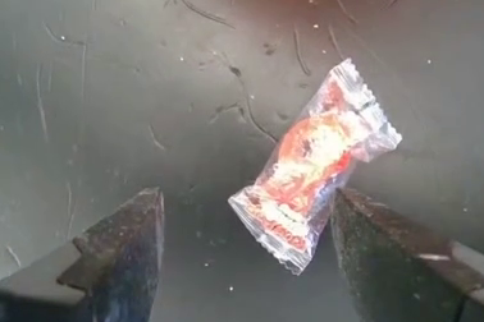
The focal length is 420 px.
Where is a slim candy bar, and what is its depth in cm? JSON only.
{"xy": [341, 133], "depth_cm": 15.2}
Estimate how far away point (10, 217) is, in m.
0.18
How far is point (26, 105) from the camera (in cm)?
17.8
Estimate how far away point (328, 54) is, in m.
0.17
